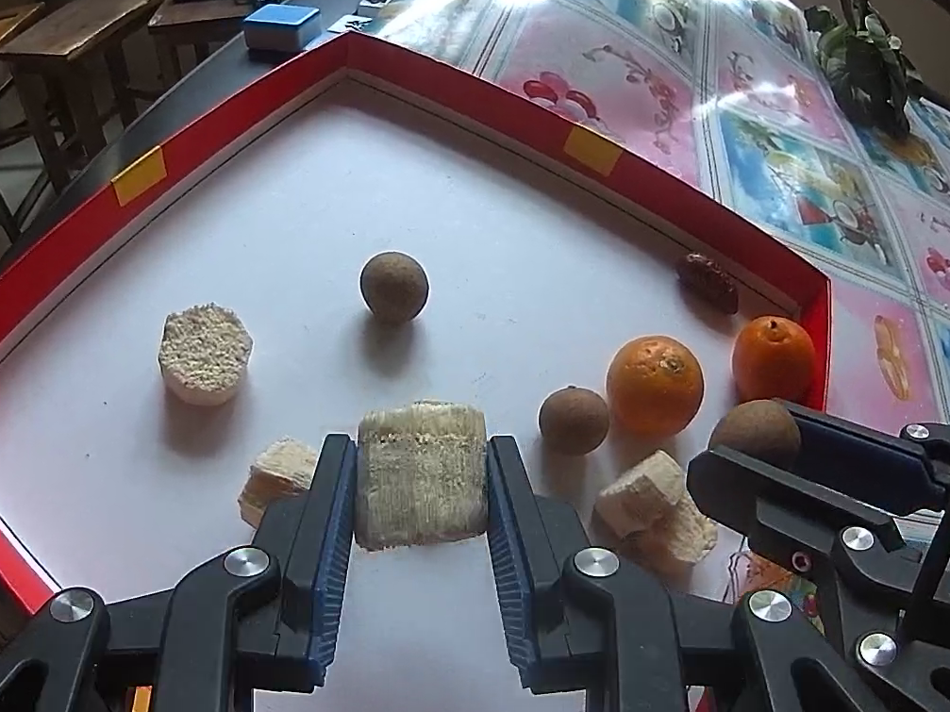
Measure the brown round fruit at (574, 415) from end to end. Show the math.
Real size ≈ 2.0 cm
Edges: (574, 387), (574, 454)
Size in the image = 454 − 387 = 67 px
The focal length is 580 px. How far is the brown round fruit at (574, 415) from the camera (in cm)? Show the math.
Depth = focal length × real size / size in the image = 580 × 2.0 / 67 = 17.3 cm
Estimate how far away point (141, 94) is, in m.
1.365
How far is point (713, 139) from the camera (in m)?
0.323
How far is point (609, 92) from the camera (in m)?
0.318
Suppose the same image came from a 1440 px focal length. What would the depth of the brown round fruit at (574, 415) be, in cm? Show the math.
Depth = focal length × real size / size in the image = 1440 × 2.0 / 67 = 43.0 cm
